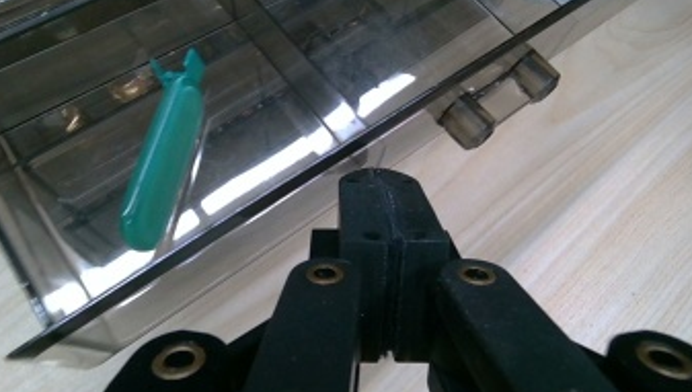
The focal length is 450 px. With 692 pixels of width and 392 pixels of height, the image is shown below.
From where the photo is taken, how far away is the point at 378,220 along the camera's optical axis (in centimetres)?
9.1

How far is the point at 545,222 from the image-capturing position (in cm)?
19.8

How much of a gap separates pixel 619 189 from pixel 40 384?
253 mm

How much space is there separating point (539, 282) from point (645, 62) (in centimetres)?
15.1

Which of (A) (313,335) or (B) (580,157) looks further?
(B) (580,157)

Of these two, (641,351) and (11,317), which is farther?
(11,317)

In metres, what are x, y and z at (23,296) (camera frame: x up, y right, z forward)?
(-0.038, -0.122, 0.165)

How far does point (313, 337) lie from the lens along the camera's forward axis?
0.062 m

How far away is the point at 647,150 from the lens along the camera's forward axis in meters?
0.220

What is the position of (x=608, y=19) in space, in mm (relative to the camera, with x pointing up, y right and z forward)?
(102, 152, 259)

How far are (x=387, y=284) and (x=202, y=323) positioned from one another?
107 millimetres

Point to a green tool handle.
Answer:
(161,154)

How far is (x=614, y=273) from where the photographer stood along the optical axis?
19.0 centimetres

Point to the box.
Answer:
[249, 93]

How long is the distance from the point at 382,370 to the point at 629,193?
14.3 centimetres

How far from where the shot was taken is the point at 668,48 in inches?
9.93

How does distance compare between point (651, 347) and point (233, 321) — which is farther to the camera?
point (233, 321)

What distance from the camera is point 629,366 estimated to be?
5.8cm

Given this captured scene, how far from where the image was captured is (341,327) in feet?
0.208
